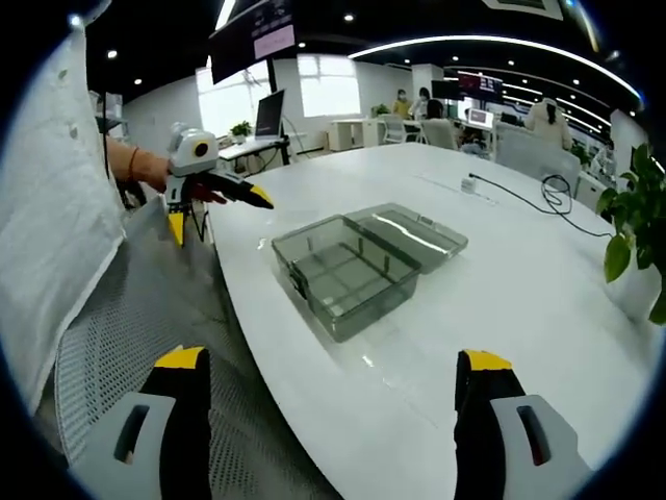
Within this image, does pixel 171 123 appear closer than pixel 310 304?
No

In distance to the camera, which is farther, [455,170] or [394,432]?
[455,170]

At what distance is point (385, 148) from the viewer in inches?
40.39

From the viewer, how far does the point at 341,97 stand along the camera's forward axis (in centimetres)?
453.7

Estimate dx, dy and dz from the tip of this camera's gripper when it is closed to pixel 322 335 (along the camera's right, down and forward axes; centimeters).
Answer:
(-1.7, 2.4, 9.6)

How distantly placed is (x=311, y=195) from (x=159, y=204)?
1.196 feet

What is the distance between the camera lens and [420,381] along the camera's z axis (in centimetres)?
16.6

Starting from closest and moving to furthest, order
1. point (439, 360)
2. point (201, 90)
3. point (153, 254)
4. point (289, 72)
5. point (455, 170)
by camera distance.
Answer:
point (439, 360) → point (153, 254) → point (455, 170) → point (201, 90) → point (289, 72)

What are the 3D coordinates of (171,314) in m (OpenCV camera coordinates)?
(-0.163, 0.060, 0.171)

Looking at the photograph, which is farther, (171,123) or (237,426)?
(171,123)

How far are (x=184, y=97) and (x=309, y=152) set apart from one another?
335.6cm

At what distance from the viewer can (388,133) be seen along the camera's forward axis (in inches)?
132.79

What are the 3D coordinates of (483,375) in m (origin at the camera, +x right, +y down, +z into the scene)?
(0.063, 0.051, 0.066)

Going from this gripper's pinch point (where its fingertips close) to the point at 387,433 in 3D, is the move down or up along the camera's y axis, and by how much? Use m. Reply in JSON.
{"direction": "down", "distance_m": 0.085}

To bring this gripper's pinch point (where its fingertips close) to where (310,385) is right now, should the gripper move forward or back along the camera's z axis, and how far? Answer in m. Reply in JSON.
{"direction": "forward", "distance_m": 0.051}

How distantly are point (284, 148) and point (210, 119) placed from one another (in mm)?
4131

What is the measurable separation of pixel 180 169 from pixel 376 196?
416 mm

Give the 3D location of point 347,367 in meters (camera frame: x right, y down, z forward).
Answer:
(0.012, 0.107, 0.190)

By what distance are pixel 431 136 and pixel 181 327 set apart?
2.40 m

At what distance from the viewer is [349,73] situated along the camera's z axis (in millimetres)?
4256

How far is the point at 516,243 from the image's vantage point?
0.31 meters

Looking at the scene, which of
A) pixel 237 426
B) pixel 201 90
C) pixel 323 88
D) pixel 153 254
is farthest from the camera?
pixel 323 88

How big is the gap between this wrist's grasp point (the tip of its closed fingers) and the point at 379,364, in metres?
0.09

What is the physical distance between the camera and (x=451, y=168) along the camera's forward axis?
69.6 centimetres

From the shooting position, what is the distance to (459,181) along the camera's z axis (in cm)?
57.2

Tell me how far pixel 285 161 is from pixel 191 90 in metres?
4.50

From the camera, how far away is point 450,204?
17.49 inches
